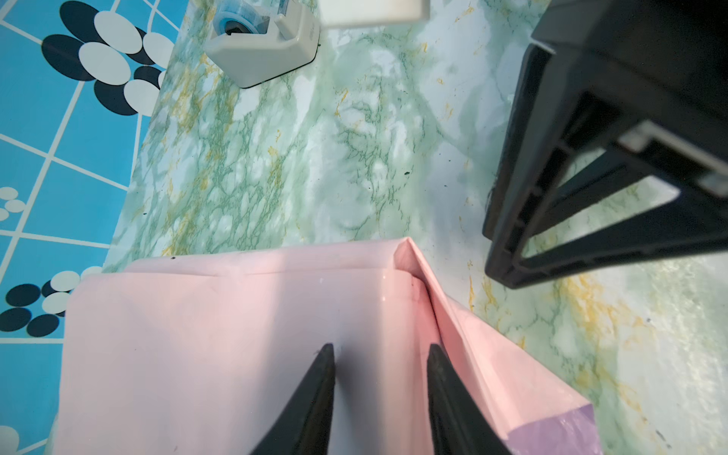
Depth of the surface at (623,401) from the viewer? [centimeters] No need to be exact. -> 12 cm or so.
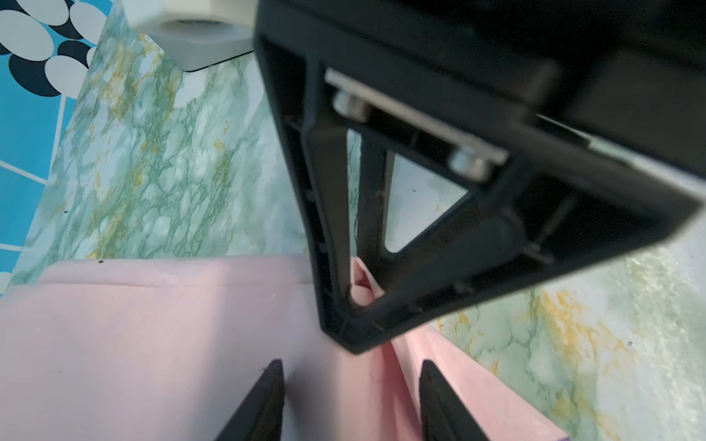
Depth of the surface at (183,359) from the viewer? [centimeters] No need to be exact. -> 10 cm or so.
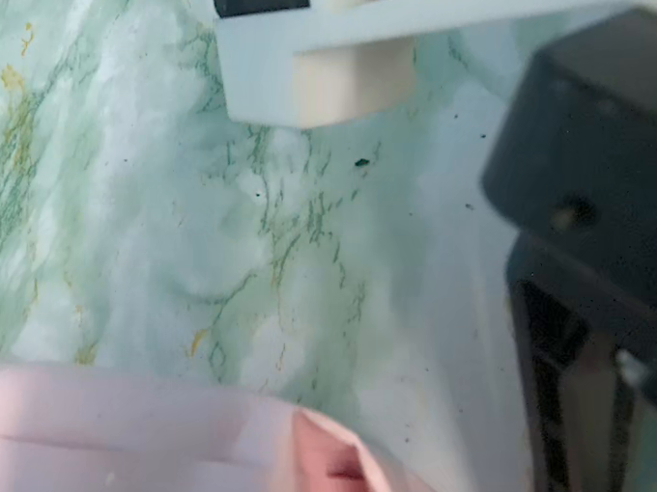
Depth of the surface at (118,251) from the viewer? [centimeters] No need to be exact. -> 20 cm or so.
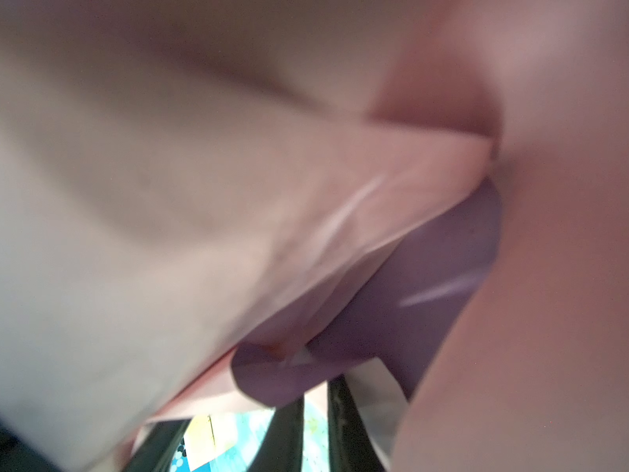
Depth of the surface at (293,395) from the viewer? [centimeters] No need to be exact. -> 8 cm or so.
